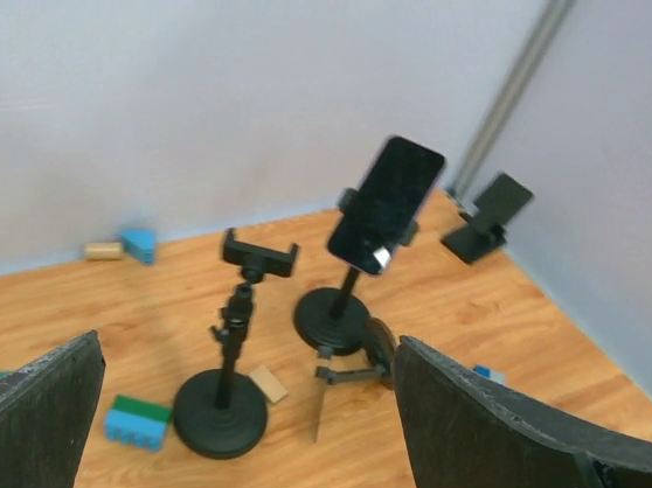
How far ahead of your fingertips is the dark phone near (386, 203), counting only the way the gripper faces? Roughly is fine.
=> 32 centimetres.
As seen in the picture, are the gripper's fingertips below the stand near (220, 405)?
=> No.
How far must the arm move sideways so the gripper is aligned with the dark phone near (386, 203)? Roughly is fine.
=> Right 14 centimetres.
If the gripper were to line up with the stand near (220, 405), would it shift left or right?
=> Left.
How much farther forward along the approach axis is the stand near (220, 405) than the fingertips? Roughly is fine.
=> 18 centimetres.
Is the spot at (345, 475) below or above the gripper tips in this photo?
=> Below.
